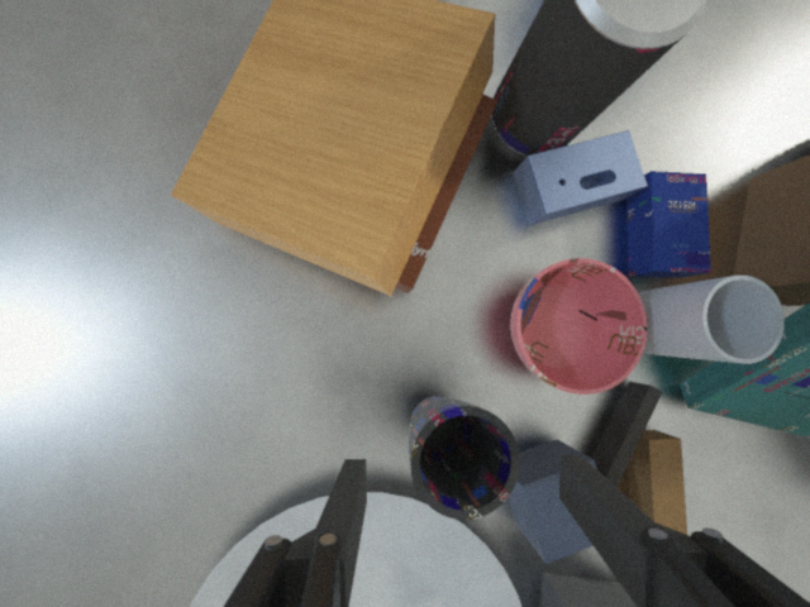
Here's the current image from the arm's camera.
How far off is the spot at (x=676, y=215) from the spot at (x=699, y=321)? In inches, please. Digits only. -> 3.4
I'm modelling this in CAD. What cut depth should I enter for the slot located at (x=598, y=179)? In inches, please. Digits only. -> 0.7
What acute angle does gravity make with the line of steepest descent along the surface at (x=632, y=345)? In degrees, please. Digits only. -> 6
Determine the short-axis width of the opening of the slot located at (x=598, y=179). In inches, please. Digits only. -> 0.4
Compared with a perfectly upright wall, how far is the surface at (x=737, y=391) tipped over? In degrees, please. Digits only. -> 35
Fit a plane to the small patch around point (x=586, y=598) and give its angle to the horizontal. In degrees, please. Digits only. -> 90
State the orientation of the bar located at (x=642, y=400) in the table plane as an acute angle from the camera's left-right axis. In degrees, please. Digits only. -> 60
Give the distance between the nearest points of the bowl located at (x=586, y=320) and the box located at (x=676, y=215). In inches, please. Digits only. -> 1.1
